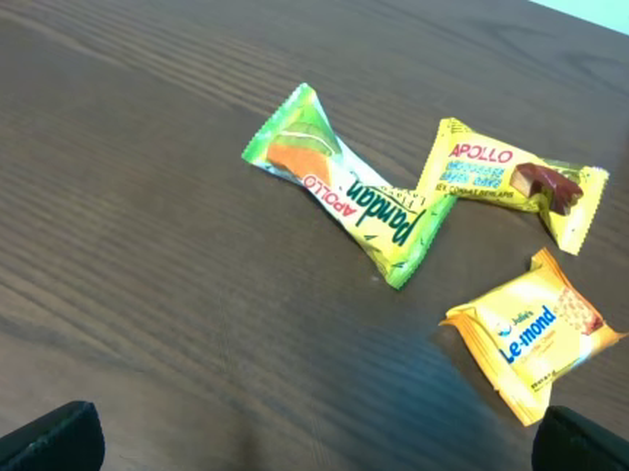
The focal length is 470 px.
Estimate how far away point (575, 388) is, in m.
0.23
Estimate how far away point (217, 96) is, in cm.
32.3
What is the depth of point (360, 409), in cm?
21.0
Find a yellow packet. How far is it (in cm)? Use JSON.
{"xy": [533, 327], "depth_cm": 21.9}
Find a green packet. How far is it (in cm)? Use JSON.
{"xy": [390, 217], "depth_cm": 24.0}
